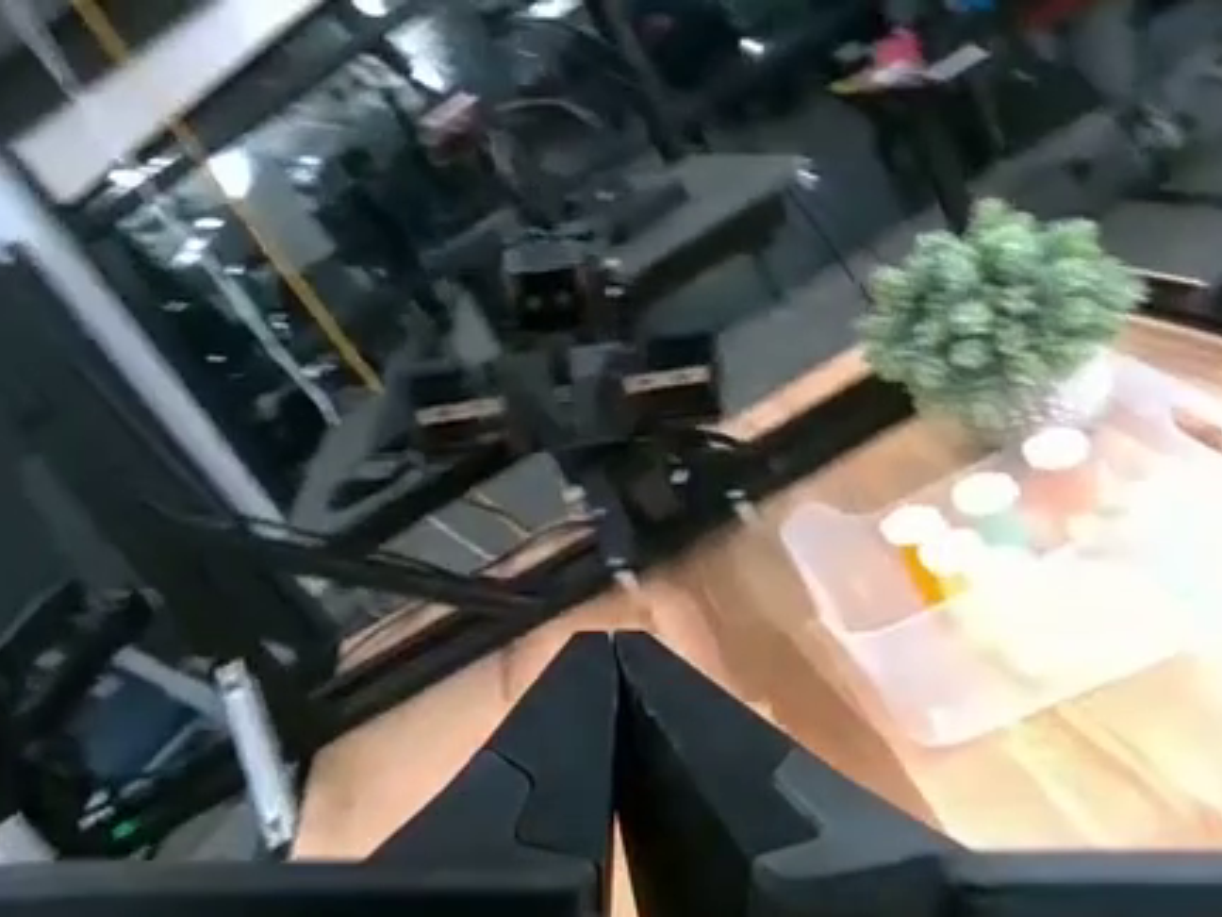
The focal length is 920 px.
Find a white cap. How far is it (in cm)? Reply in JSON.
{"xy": [915, 525], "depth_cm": 47.5}
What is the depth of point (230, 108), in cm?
339.9
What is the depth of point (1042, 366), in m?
0.516
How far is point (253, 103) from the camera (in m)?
3.395
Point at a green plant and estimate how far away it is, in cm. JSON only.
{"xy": [1008, 298], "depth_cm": 52.3}
